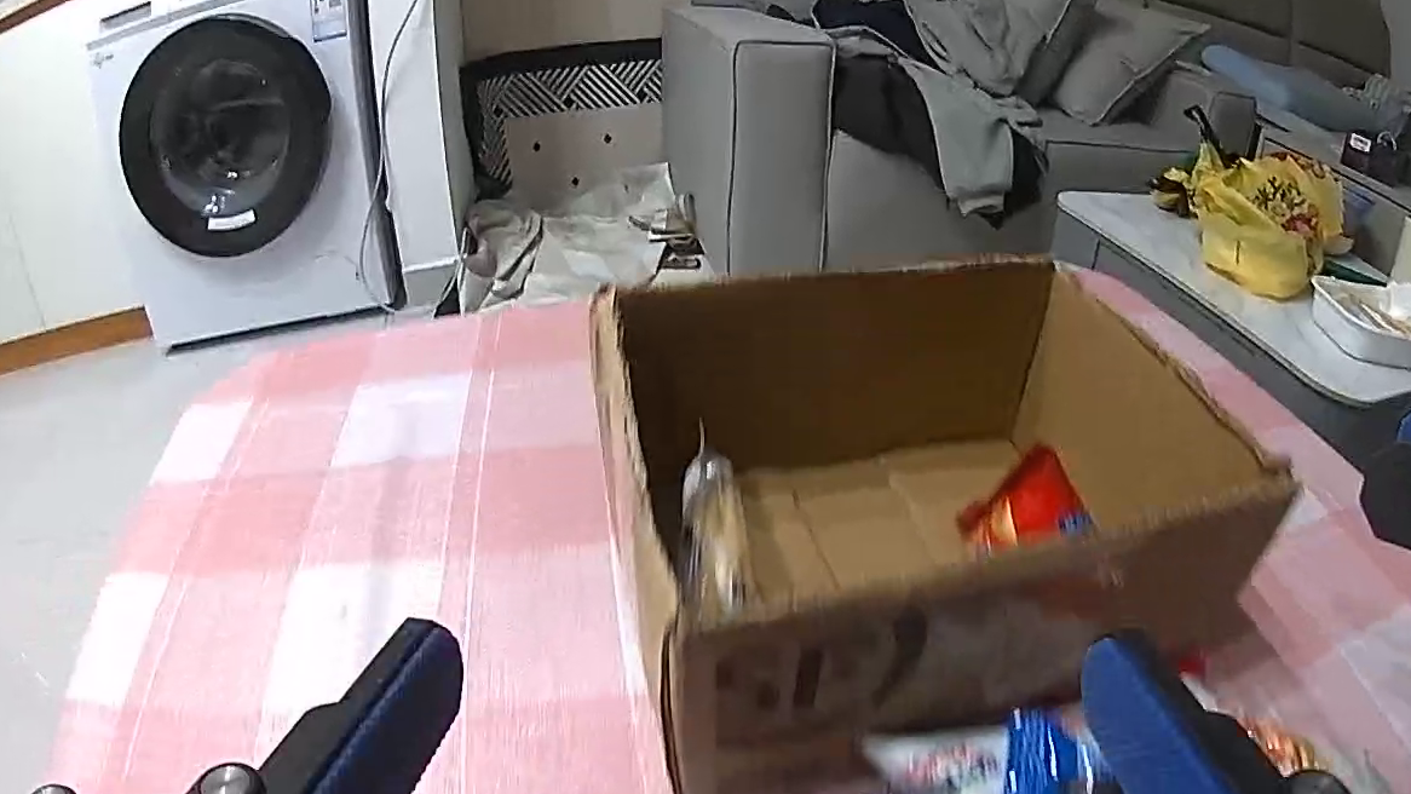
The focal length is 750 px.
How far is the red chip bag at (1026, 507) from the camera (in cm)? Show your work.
Real size ≈ 6.3 cm
Edges: (966, 541), (1072, 482)
Size in the image = √((1072 - 966)² + (541 - 482)²) = 121 px
Depth = focal length × real size / size in the image = 750 × 6.3 / 121 = 39.0 cm
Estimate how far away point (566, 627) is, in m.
0.332
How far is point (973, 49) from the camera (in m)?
2.118
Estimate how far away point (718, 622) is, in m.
0.194
